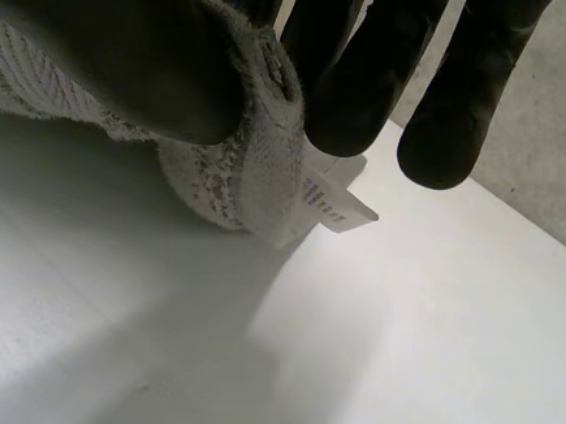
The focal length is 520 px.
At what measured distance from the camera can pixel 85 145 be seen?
26.9cm

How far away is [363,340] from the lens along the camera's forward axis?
26.7cm

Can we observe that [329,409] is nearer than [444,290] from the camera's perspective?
Yes

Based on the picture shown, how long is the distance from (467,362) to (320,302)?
0.099 m

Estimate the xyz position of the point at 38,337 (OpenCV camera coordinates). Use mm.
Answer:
(-83, 42, 174)

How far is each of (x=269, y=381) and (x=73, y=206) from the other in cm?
11.6

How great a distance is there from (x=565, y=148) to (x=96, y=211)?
55.2 centimetres

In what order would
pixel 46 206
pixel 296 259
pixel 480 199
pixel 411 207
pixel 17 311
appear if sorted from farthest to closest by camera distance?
1. pixel 480 199
2. pixel 411 207
3. pixel 296 259
4. pixel 46 206
5. pixel 17 311

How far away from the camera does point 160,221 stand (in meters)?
0.254

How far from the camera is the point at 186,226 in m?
0.262

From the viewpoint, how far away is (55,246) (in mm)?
208

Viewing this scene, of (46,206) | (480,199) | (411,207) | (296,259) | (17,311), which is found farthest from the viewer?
(480,199)

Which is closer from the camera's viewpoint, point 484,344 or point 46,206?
point 46,206

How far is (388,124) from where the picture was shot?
0.656m

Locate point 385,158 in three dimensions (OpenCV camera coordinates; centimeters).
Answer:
(10.7, -5.6, 53.3)

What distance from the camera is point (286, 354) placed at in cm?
23.1

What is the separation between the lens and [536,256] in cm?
52.5

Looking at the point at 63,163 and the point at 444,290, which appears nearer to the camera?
the point at 63,163

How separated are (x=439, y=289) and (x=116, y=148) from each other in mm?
229

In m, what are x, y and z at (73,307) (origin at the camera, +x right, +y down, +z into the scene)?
(-0.078, 0.035, 0.190)

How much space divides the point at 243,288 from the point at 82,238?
78 millimetres

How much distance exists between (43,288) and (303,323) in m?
0.121

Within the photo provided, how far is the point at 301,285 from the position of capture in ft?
0.906
